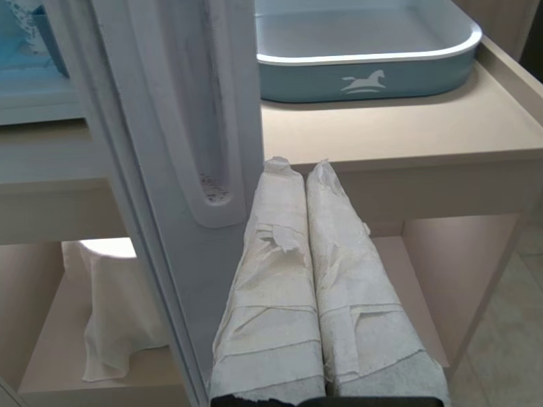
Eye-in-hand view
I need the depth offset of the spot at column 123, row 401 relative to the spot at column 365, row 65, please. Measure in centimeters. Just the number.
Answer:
29.9
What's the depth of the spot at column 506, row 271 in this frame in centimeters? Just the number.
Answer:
146.0
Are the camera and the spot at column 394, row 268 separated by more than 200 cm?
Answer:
no
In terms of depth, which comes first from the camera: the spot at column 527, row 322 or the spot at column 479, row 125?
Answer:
spot at column 479, row 125
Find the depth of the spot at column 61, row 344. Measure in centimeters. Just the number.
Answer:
87.8
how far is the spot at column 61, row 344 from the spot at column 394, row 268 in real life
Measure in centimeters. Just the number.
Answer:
73.6
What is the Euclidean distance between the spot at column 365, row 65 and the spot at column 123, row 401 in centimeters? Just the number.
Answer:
75.2
